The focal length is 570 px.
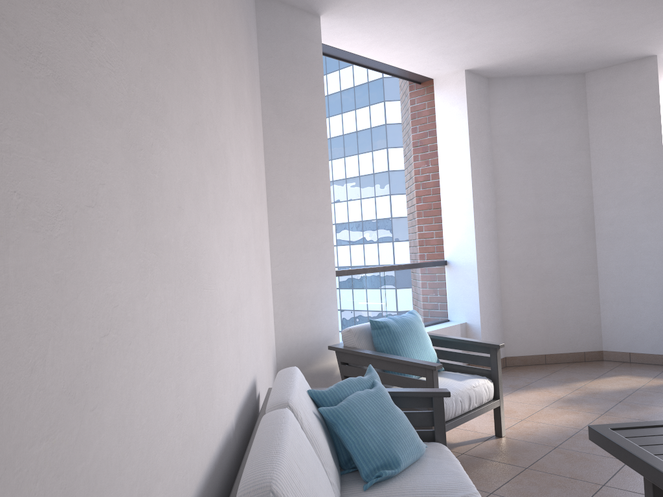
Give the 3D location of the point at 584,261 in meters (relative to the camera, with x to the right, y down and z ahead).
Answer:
(2.54, 0.13, 5.77)

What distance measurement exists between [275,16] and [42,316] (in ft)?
11.4

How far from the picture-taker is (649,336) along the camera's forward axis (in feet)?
18.0

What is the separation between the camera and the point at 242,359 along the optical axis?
2083 millimetres

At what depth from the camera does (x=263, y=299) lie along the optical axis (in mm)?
3014

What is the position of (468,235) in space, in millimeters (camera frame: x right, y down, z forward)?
(1305, -120, 5470)

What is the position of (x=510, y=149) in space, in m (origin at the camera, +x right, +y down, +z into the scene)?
(1.80, -1.00, 5.76)

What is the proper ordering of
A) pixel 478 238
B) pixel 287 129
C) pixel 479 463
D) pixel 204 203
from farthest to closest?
pixel 478 238 > pixel 287 129 > pixel 479 463 > pixel 204 203

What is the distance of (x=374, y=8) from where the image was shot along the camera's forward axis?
12.9ft

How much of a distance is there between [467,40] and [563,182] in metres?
1.95

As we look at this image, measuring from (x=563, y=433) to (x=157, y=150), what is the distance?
3435 millimetres

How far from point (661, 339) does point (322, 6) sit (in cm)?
431

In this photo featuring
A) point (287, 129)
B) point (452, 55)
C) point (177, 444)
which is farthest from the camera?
point (452, 55)

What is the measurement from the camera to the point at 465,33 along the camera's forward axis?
4.51 m

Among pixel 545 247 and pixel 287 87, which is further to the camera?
pixel 545 247

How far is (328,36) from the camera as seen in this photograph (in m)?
4.40

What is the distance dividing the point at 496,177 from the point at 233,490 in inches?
192

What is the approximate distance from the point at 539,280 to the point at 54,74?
5.66 m

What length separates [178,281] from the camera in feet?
3.93

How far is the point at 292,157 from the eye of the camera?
3765 millimetres

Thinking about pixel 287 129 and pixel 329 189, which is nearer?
pixel 287 129

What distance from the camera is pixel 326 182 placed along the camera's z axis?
157 inches
